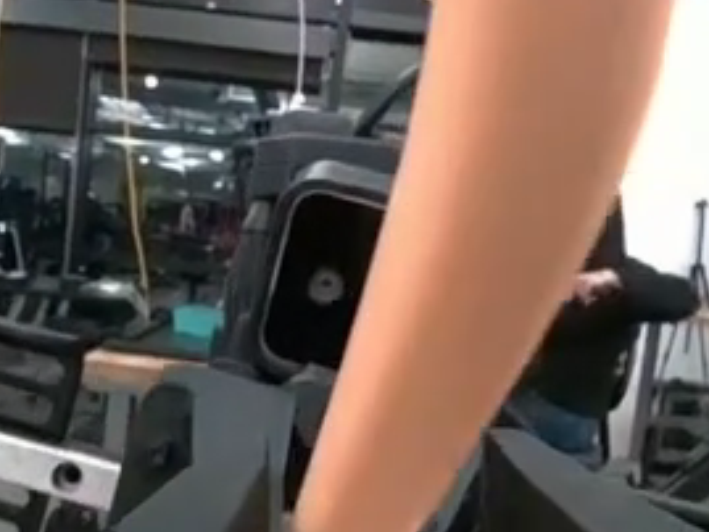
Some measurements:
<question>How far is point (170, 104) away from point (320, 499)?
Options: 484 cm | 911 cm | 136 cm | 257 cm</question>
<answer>484 cm</answer>
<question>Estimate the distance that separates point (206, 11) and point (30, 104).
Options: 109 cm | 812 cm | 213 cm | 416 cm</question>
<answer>109 cm</answer>
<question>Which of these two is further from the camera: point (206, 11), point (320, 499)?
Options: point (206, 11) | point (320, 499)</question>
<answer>point (206, 11)</answer>
